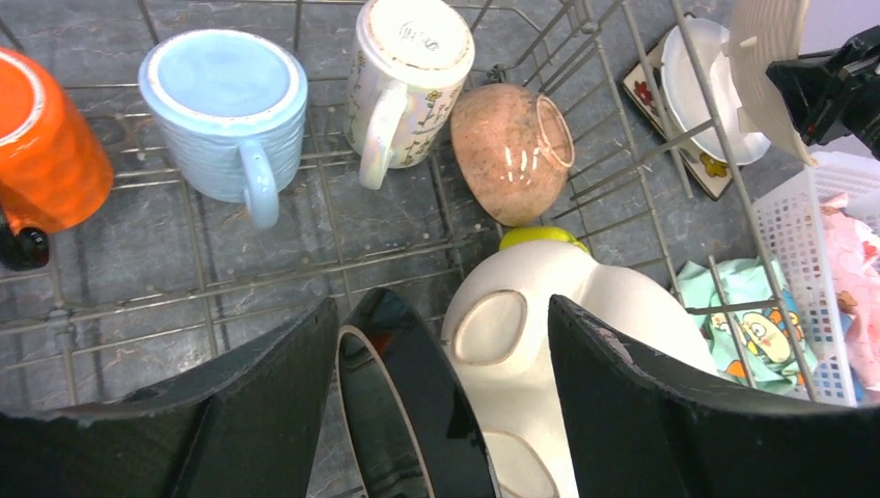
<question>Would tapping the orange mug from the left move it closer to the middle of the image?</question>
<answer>yes</answer>
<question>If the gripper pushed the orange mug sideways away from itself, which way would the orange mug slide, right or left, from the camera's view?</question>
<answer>left</answer>
